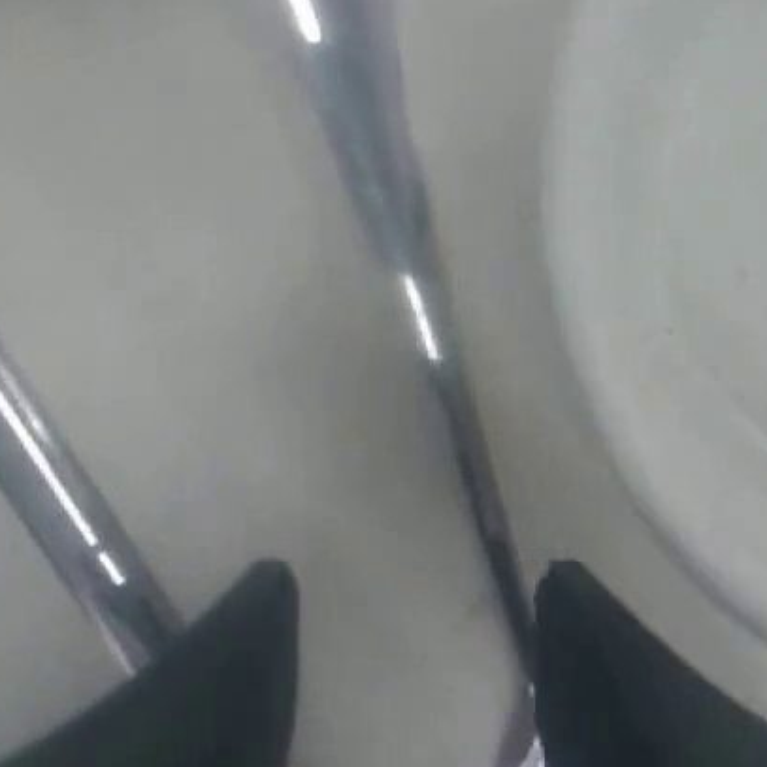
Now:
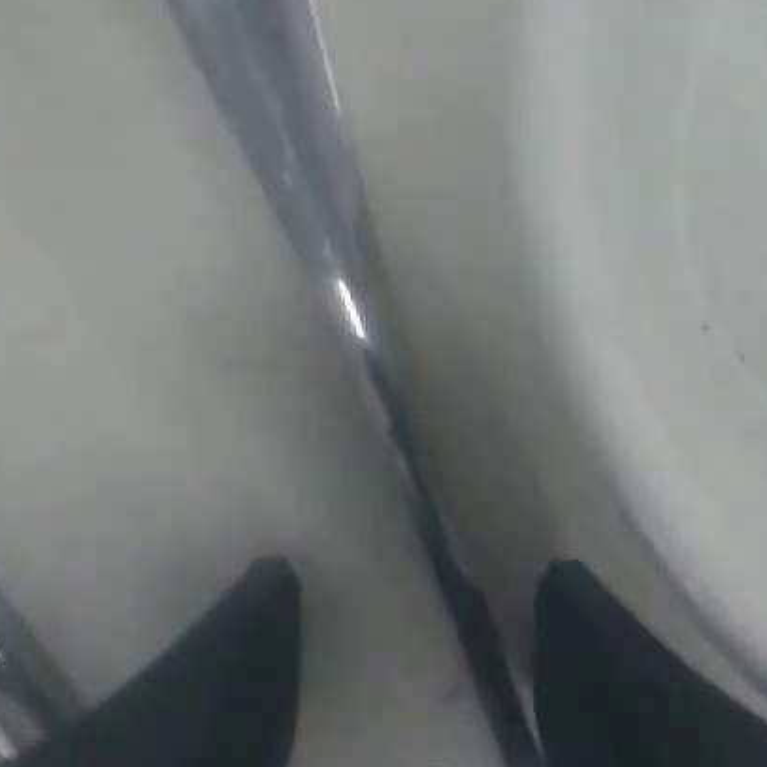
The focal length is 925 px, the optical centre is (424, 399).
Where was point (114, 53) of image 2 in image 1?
[227, 87]
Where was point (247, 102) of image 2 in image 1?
[335, 129]
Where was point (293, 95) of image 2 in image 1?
[372, 124]
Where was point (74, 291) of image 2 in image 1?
[188, 278]
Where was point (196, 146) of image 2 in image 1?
[292, 163]
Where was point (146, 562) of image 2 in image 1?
[239, 503]
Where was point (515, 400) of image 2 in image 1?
[548, 377]
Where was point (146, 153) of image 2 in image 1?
[251, 168]
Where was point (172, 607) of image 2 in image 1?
[260, 541]
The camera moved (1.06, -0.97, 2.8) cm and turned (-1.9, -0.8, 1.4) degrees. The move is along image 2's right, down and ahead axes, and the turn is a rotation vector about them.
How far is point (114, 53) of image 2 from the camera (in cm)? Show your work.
Match in image 1: (227, 87)
Lens distortion: small
Without the rotation = (227, 87) rotated by (1.9, 0.8, -1.4) degrees = (230, 58)
Shift in x = 230 - 114 = 116 px
Pixels from centre = 230 - 424 = -194 px
Depth = (focal length * move right - pixels from centre * move ahead) / shift = (925 * 1.06 - (-194) * 2.8) / 116 = (980.5 - (-543.2)) / 116 = 1523.7 / 116 = 13.1 cm
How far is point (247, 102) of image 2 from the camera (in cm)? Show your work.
Match in image 1: (335, 129)
Lens distortion: small
Without the rotation = (335, 129) rotated by (1.9, 0.8, -1.4) degrees = (340, 98)
Shift in x = 340 - 247 = 93 px
Pixels from centre = 340 - 424 = -84 px
Depth = (focal length * move right - pixels from centre * move ahead) / shift = (925 * 1.06 - (-84) * 2.8) / 93 = (980.5 - (-235.2)) / 93 = 1215.7 / 93 = 13.1 cm
